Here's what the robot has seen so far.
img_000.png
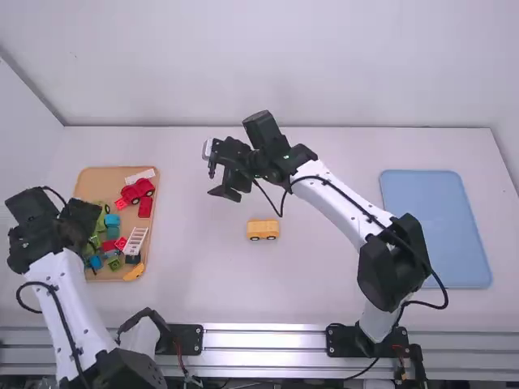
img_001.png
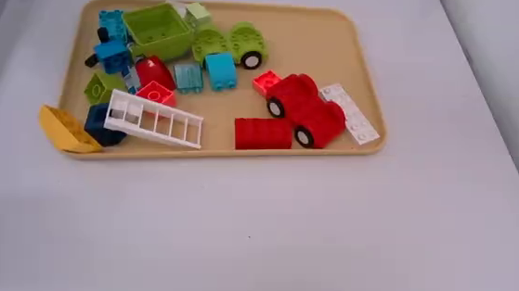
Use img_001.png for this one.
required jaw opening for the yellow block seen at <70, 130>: 3.4 centimeters
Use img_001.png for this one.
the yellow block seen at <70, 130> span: 6.3 centimeters
